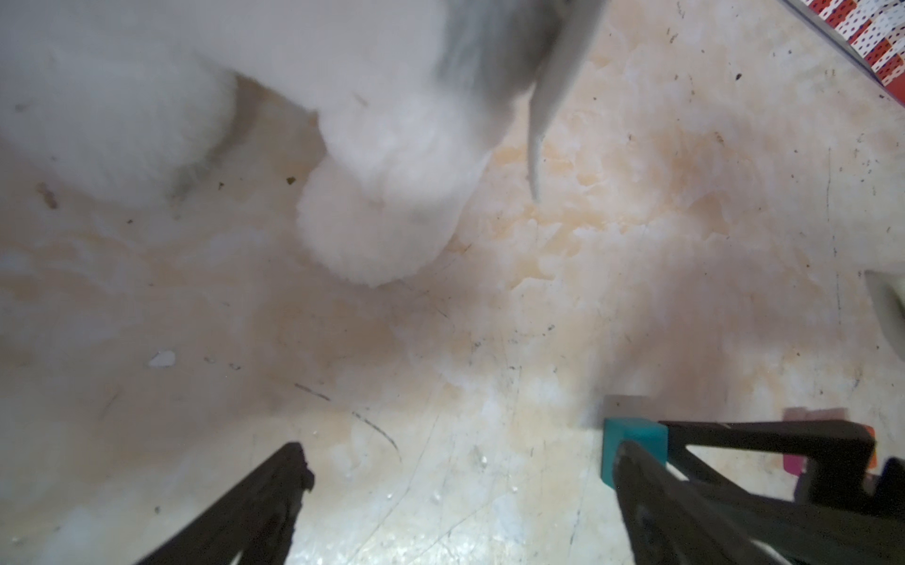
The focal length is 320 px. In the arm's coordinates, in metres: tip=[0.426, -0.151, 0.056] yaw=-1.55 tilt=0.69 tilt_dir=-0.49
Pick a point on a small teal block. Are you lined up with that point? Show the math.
Small teal block: pixel (639, 430)
Going straight down, the gripper lands at: (419, 418)
Error right in the image ≈ 0.111 m
Error up in the image ≈ -0.014 m
Image right, in the arm's axes = (cos(yaw), sin(yaw)) = (cos(-1.55), sin(-1.55)) = (0.021, -1.000)
Image up, in the arm's axes = (-sin(yaw), cos(yaw)) = (1.000, 0.021)
Move = error right · image right + error up · image up = 0.111 · (0.021, -1.000) + (-0.014) · (1.000, 0.021) = (-0.012, -0.111) m
Goal = tip + move = (0.426, -0.151) + (-0.012, -0.111) = (0.414, -0.262) m
Distance to move = √((-0.012)² + (-0.111)²) = 0.112 m
Lined up (within 0.02 m)? 0.112 ≥ 0.02, so no
